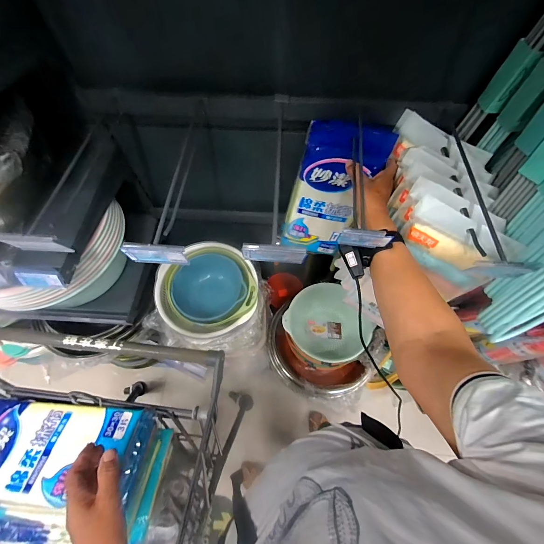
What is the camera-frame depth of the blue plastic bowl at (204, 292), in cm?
88.3
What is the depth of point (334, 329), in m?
0.876
